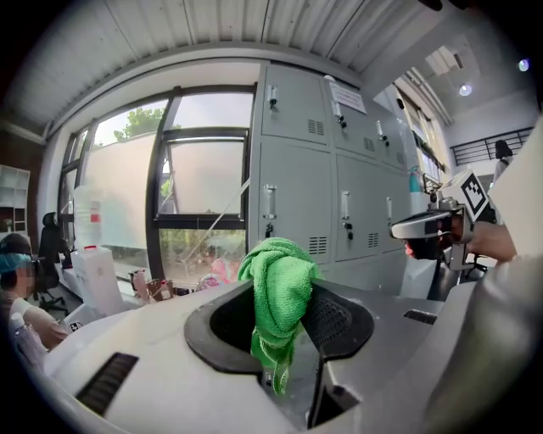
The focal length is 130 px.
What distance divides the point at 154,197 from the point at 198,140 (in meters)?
0.684

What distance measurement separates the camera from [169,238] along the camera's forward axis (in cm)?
102.9

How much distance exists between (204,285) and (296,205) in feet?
2.984

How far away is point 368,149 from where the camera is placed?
486mm

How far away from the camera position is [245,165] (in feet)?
3.875

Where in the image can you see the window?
(196, 196)

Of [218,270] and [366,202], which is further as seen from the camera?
[218,270]

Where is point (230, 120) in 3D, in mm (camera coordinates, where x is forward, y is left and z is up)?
(1100, 446, 985)

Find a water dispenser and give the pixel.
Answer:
(92,263)

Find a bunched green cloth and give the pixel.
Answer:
(277, 299)

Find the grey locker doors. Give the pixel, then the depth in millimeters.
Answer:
[301,203], 424 millimeters

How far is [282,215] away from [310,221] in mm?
101

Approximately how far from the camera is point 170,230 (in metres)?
1.026

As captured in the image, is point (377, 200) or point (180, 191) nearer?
point (377, 200)

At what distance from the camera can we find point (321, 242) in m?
0.440

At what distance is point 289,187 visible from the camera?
41.6 centimetres

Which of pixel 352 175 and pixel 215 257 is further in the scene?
pixel 215 257

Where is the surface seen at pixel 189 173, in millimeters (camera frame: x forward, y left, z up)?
(1102, 833, 428)

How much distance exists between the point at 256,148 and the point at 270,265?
0.405m

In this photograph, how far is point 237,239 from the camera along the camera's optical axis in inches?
45.74

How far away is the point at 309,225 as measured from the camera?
1.411 feet
